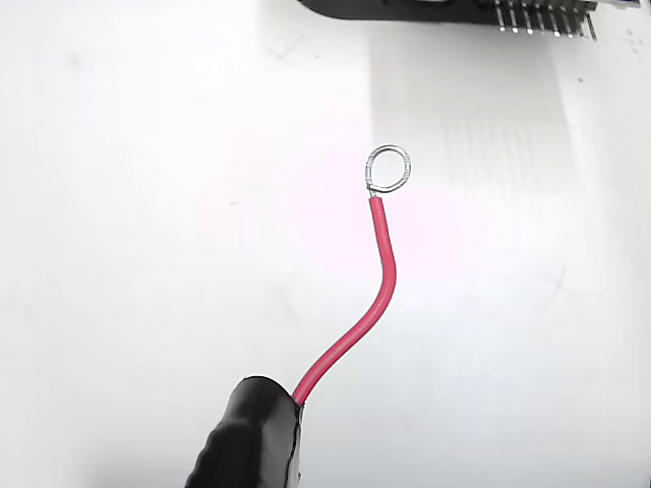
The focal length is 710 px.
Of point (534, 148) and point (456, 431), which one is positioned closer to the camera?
point (456, 431)

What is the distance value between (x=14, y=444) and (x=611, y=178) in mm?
277

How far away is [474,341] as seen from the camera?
0.259m

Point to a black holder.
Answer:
(250,437)

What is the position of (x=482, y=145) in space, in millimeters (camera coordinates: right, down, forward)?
(59, -43, 294)

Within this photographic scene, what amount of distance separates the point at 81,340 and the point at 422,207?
0.147 m

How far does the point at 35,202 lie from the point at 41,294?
0.146 ft

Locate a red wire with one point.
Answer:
(368, 321)

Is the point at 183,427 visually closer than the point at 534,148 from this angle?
Yes

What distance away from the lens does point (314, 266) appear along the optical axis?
271 millimetres

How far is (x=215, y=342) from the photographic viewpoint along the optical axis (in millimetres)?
258

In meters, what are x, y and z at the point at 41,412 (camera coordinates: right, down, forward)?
(-0.119, 0.065, 0.243)

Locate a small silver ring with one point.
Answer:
(390, 168)

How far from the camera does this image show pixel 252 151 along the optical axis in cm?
29.2

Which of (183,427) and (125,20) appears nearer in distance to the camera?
(183,427)

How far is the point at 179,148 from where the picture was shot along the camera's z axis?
0.293 metres

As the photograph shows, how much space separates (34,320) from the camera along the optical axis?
0.259 m

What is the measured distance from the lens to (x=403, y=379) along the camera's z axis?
0.828 feet

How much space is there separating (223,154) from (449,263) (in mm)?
105

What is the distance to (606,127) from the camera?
300 millimetres
